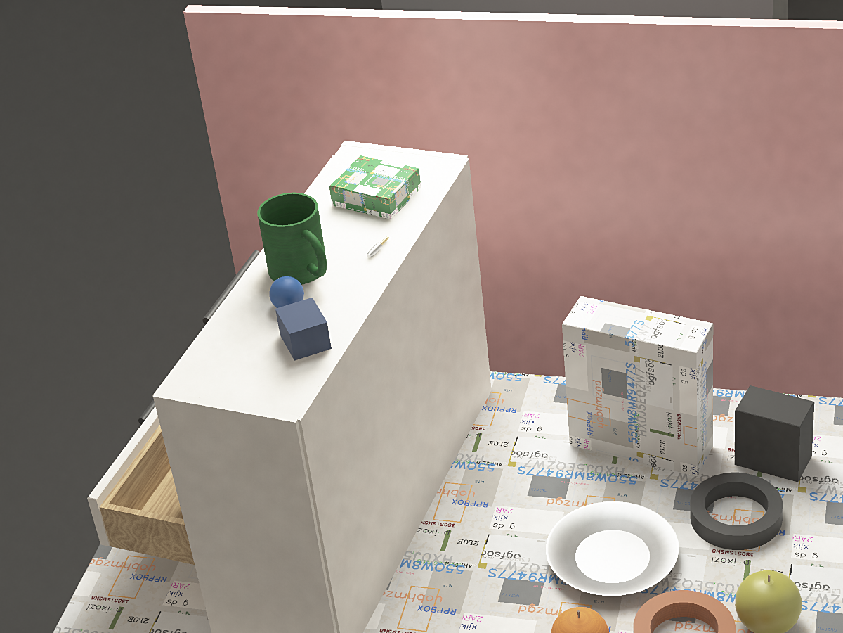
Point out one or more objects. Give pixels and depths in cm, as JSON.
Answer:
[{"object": "plug", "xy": [376, 247], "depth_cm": 201.3}, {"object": "box", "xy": [773, 433], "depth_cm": 215.3}]

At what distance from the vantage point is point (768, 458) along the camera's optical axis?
2182mm

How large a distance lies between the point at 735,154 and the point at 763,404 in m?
0.359

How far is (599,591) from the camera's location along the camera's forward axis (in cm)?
204.4

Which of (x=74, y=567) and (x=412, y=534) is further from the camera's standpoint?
(x=74, y=567)

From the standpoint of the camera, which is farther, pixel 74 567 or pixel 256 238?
pixel 74 567

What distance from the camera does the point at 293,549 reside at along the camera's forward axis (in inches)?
75.46

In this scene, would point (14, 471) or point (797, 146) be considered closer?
point (797, 146)

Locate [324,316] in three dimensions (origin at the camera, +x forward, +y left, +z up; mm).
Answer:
(1931, 106, 0)

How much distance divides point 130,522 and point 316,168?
2.231 feet

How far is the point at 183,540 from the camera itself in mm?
2008

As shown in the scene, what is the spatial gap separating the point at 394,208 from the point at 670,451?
0.472 m

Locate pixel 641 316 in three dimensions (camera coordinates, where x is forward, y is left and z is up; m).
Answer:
(2.153, -0.269, 0.000)

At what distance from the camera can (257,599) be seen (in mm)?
1995

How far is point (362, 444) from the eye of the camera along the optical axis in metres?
1.964

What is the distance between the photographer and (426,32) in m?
2.324

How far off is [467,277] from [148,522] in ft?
1.676

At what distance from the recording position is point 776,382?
8.338ft
